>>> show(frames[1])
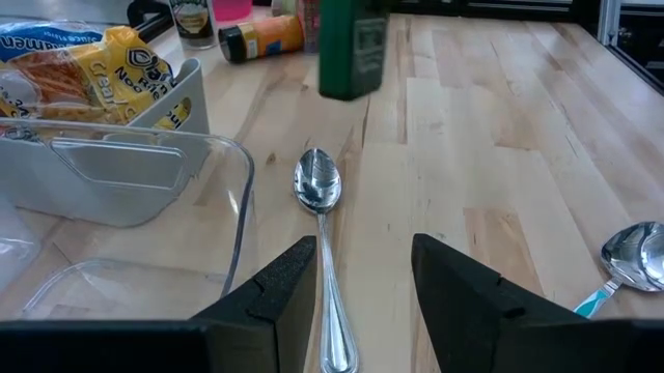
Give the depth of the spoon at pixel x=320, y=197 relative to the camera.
about 10.4 in
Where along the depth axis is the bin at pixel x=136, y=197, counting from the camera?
about 9.4 in
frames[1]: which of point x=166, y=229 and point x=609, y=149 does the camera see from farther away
point x=609, y=149
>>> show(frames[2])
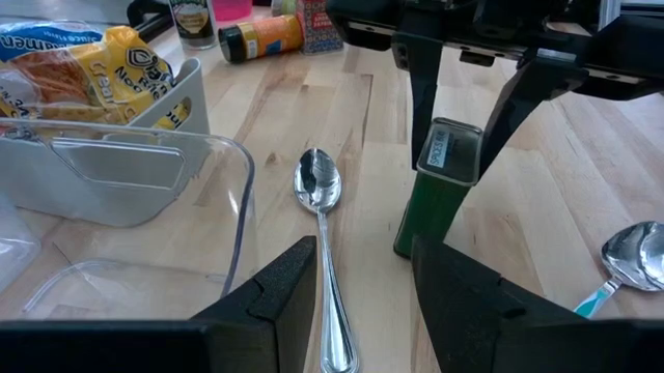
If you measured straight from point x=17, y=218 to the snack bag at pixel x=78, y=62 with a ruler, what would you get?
about 5.6 in
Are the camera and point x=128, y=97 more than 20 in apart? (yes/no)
no
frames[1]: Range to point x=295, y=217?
about 10.4 in
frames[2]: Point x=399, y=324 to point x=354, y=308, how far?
about 1.1 in
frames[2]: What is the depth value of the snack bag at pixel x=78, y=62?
about 8.4 in
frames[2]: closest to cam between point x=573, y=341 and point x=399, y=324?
point x=573, y=341
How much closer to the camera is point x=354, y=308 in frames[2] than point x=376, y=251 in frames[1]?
1.3 in
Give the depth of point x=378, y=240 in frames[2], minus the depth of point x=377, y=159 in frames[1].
-2.8 in
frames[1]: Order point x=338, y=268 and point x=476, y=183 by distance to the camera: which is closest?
point x=338, y=268
